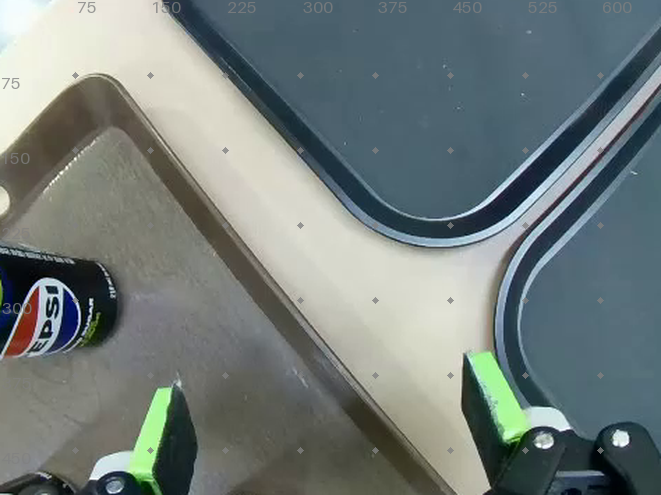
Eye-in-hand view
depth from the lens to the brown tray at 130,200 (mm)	258
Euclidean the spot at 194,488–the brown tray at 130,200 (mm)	160
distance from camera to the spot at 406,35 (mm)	249
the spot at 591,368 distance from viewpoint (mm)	226
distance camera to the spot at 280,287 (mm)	244
